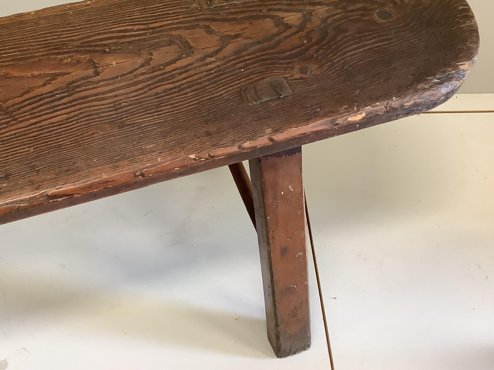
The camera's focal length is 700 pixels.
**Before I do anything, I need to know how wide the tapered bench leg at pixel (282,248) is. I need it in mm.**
The width of the tapered bench leg at pixel (282,248) is 77 mm.

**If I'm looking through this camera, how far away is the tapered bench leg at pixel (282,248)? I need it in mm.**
Looking through the camera, the tapered bench leg at pixel (282,248) is about 1184 mm away.

